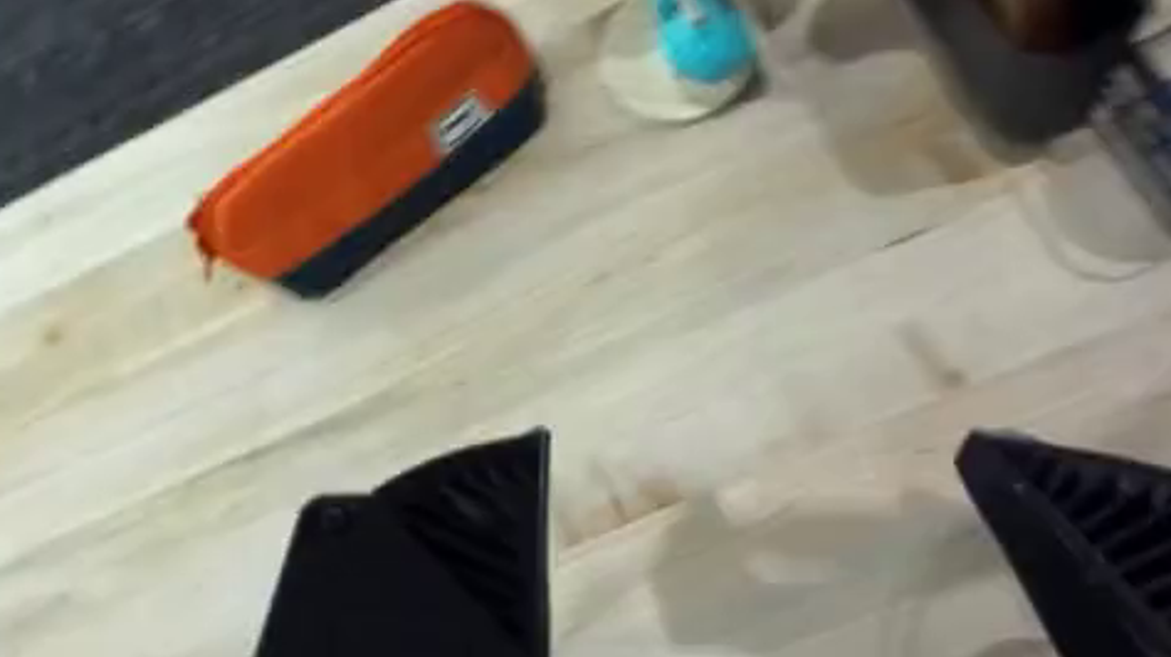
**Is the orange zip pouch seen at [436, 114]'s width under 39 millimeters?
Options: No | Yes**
No

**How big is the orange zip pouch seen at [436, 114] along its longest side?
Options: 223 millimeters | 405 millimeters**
223 millimeters

